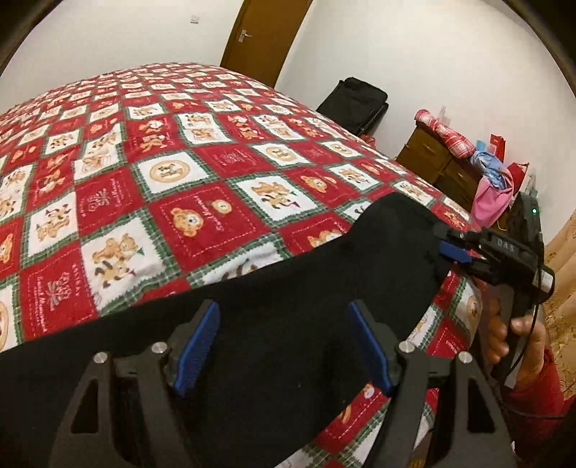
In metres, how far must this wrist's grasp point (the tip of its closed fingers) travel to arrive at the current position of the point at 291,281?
0.048

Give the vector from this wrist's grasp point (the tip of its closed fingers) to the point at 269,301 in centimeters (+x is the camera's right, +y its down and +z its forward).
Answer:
(-0.9, 0.7, 3.1)

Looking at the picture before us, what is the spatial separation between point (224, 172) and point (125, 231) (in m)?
0.145

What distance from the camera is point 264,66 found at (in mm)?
1979

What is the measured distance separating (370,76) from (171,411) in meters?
2.485

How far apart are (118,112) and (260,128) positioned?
32.6 cm

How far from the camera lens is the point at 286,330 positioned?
0.151m

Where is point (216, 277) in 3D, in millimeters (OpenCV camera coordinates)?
(-52, 25, 170)

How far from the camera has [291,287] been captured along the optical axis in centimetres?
17.4

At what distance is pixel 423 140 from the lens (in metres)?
1.106

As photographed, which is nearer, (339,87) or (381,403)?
(381,403)

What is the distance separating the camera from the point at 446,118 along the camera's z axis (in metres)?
1.206

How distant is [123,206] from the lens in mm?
189

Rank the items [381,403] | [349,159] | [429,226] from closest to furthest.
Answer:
[381,403]
[429,226]
[349,159]

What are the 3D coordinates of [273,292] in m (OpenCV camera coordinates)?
(-0.006, 0.036, 0.167)

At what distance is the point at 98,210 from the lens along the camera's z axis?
6.93 inches

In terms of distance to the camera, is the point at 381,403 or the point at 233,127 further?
the point at 233,127

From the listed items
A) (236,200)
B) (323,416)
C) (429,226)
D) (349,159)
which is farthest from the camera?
(349,159)

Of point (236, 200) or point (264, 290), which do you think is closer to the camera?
point (264, 290)

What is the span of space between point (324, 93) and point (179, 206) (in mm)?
2509

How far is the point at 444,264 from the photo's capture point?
0.227 metres

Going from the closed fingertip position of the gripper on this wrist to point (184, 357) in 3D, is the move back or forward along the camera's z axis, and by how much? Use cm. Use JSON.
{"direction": "back", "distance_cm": 6.1}

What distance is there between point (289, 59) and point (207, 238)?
9.862ft

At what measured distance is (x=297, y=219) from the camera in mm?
240

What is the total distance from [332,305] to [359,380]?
6.6 centimetres

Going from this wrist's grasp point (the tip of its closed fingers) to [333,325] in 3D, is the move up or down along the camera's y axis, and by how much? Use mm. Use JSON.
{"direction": "down", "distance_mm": 27}

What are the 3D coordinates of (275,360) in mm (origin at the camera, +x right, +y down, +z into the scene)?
(-4, 77, 135)
